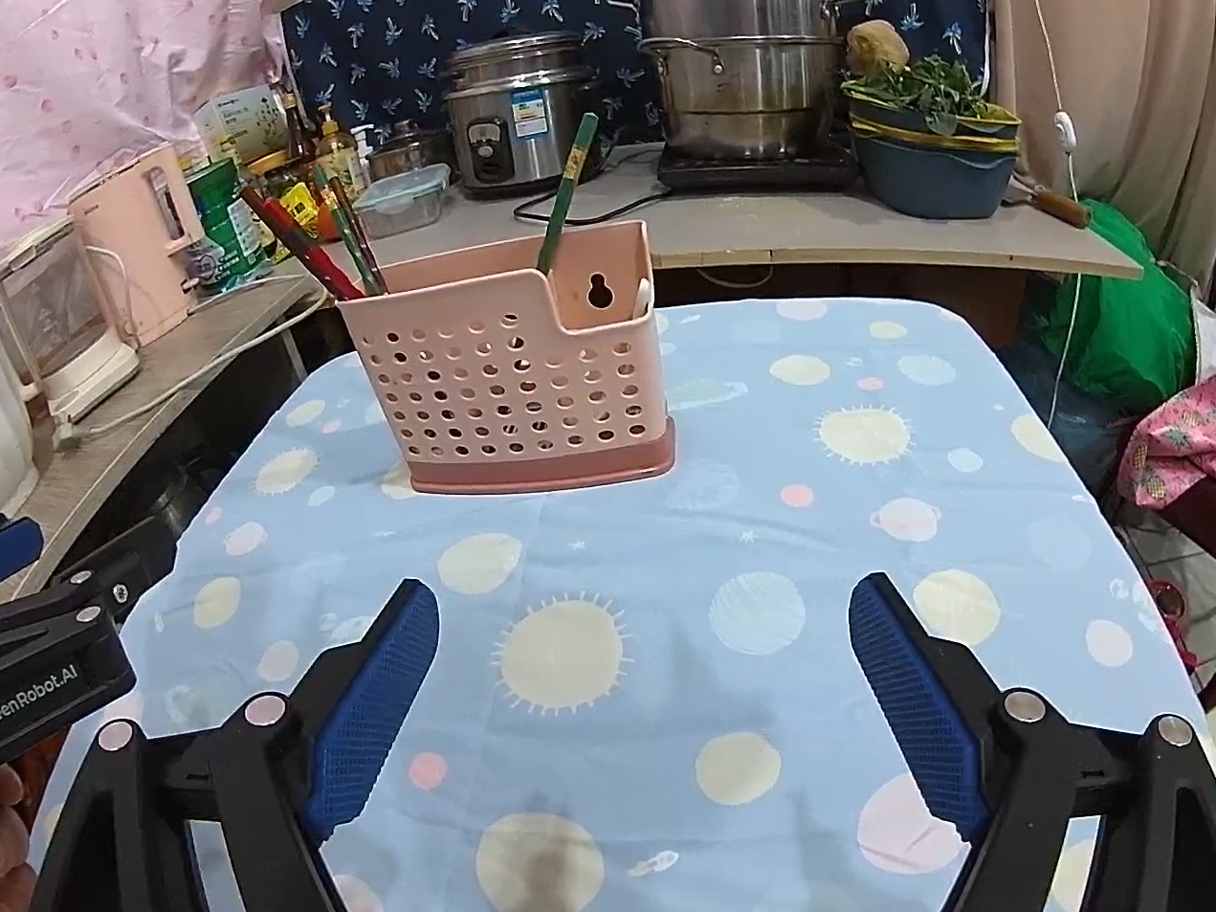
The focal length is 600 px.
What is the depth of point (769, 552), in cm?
30.8
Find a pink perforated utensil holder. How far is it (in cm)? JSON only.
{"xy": [510, 377], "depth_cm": 33.2}
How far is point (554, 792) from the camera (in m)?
0.22
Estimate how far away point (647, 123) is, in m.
1.08
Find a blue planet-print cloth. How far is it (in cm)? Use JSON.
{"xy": [649, 805], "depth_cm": 20.9}
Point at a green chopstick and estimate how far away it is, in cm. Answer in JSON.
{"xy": [590, 122], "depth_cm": 29.5}
